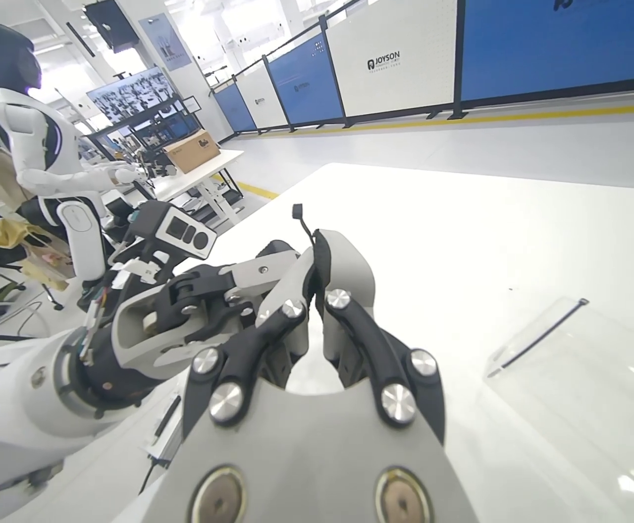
Q: need distance point 270,138 to the table @ 445,224
[A] 399 cm
[B] 692 cm
A: [A]
Q: So how far away from us is point 558,73 in this picture?
[A] 72 cm
[B] 142 cm
A: [B]
Q: How far is point 282,225 to point 404,215?
[A] 18 cm
[B] 27 cm
A: [B]
Q: Estimate the true distance between point 558,73 and point 471,114.
[A] 54 cm
[B] 192 cm
[C] 29 cm
[D] 102 cm
A: [A]
Q: the depth at point 404,215?
[A] 40 cm
[B] 20 cm
A: [A]
Q: Measure how far point 125,22 and point 351,285 are from each other.
[A] 313 cm
[B] 489 cm
A: [B]
